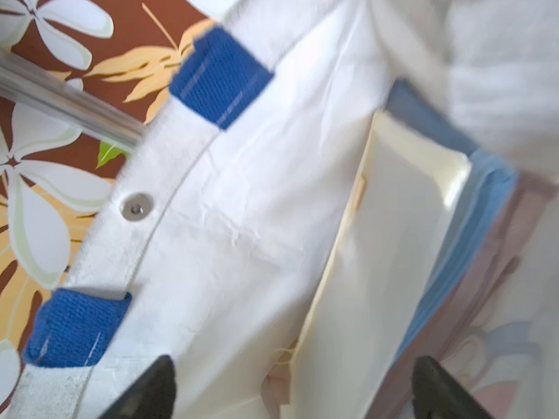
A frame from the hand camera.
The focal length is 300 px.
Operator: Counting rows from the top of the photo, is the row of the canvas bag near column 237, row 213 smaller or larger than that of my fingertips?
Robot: smaller
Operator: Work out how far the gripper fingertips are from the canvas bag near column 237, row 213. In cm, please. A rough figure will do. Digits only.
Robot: 12
